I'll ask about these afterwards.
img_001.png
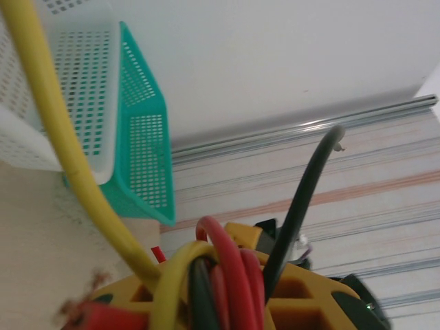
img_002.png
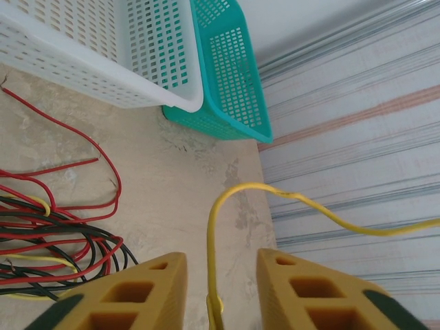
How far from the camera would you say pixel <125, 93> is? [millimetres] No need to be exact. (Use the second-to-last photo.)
About 646 mm.
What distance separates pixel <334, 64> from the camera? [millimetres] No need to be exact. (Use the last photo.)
I'd estimate 786 mm.
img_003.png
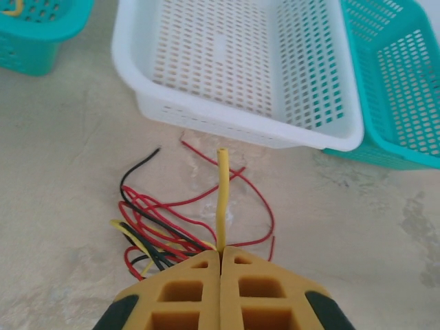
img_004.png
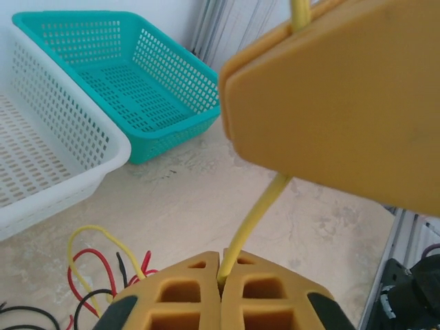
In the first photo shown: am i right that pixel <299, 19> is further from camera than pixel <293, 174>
No
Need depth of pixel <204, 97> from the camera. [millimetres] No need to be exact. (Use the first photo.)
813 mm.
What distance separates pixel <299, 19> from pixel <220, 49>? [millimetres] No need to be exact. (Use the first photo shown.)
I get 200 mm.
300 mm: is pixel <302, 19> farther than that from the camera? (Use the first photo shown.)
Yes
